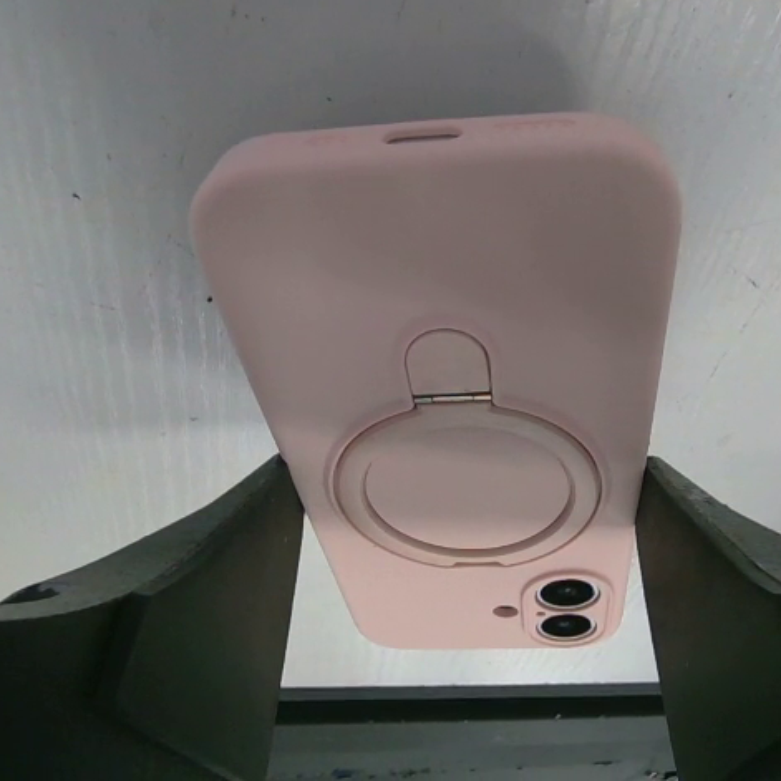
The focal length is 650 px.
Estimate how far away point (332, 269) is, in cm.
9.4
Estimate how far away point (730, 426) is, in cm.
18.0
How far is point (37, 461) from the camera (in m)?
0.158
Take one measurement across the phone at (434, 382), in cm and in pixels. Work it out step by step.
Physical span ≈ 6.8 cm
Endpoints: (253, 387), (657, 378)
Span in the image = √((657 - 253)² + (387 - 378)²) = 404 px
